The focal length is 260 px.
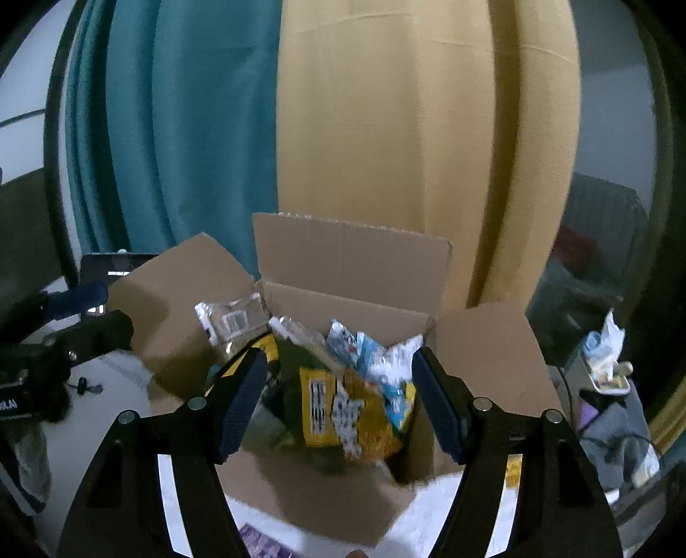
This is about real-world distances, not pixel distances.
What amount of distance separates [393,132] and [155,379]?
0.35m

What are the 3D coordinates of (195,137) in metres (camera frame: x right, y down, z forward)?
(-0.205, -0.205, 0.296)

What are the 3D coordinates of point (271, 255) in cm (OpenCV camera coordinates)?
(-9.7, -3.6, 36.7)

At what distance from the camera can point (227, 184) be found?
36.5 cm

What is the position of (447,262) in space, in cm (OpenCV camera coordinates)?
(12.6, -2.2, 28.9)

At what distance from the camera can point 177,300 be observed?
0.28m

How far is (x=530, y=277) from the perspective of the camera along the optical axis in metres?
0.25

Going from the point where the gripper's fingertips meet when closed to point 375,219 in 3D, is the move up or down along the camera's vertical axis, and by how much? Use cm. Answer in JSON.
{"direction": "up", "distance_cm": 10.7}

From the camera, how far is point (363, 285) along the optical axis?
34.5 centimetres

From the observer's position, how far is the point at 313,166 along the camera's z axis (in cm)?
29.2

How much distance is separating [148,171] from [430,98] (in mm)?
442

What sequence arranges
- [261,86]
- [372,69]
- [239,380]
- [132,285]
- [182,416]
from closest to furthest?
[182,416], [239,380], [372,69], [132,285], [261,86]

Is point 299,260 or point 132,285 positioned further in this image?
point 299,260

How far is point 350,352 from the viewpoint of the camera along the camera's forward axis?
349 millimetres

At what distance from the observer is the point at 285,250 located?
1.164ft

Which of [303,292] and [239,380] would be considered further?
[303,292]

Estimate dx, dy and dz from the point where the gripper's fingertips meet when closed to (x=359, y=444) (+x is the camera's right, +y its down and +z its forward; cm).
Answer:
(1.7, 10.5, 6.7)

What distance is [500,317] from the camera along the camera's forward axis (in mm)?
269

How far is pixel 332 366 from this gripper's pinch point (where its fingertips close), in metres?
0.16

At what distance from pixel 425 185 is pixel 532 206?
12.1 centimetres

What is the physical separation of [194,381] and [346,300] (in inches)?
9.09

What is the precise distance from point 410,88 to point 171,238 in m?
0.44

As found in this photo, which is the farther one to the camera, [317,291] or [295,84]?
[317,291]

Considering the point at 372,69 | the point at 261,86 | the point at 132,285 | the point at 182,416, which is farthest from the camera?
the point at 261,86

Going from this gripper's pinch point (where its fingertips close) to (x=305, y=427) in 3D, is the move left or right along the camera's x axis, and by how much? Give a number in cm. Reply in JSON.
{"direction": "left", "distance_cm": 2.6}

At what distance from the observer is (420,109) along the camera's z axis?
0.672 ft

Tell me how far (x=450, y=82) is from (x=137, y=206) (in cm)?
53.6
